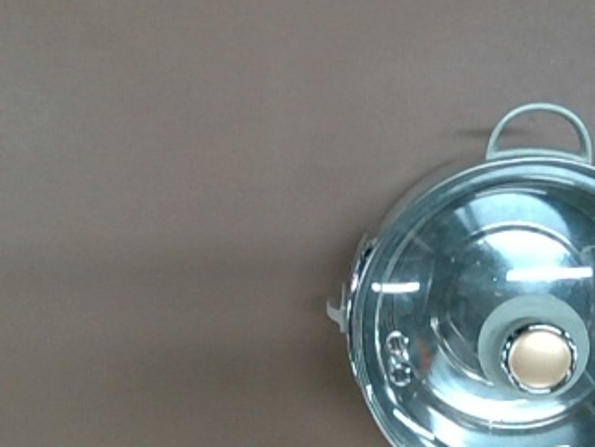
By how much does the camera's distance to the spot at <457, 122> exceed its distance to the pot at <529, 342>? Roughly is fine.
roughly 173 millimetres

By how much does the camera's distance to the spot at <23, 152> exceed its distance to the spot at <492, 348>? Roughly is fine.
roughly 228 millimetres

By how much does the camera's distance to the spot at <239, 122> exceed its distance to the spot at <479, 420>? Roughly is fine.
roughly 83 millimetres

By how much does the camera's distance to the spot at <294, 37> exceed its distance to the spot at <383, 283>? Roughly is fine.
roughly 104 millimetres

